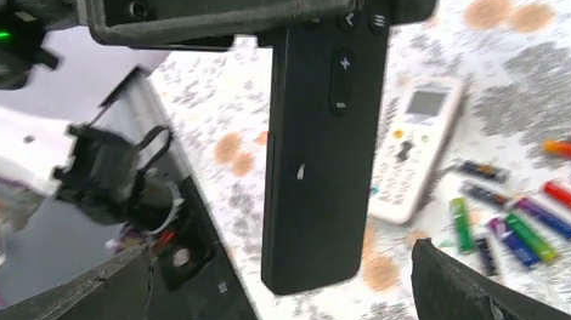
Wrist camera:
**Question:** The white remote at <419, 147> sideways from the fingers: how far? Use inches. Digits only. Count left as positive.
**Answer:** -4.2

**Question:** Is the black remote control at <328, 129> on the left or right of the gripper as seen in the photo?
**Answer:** right

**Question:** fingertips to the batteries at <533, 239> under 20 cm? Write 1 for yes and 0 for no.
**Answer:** 0

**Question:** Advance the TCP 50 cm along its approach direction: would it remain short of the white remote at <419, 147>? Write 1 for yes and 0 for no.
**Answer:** 0

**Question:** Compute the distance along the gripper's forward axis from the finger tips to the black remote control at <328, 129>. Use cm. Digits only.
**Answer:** 2.9

